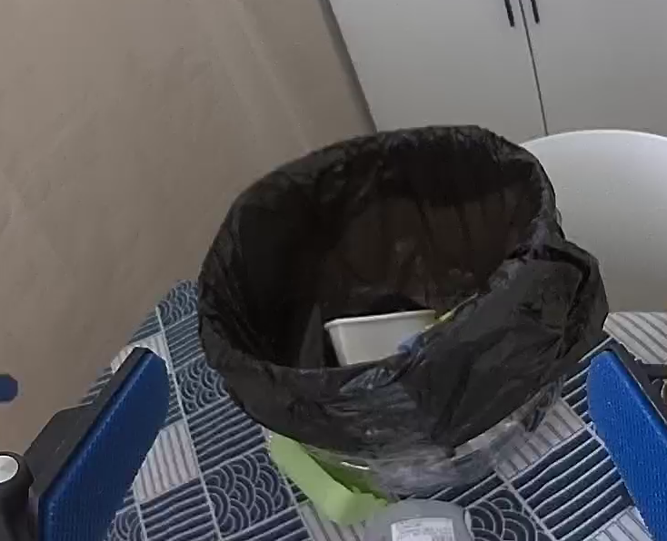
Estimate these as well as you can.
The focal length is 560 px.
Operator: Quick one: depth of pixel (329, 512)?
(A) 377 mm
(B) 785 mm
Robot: (A) 377 mm
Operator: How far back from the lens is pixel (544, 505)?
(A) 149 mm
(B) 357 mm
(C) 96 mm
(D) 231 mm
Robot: (B) 357 mm
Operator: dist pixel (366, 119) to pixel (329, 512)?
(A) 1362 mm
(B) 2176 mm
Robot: (A) 1362 mm
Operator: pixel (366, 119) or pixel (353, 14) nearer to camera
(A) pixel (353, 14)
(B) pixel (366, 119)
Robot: (A) pixel (353, 14)
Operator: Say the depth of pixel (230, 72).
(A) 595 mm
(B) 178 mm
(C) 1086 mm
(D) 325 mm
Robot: (C) 1086 mm
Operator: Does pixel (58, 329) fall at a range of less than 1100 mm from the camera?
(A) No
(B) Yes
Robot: (B) Yes
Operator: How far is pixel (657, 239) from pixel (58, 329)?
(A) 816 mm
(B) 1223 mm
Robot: (A) 816 mm
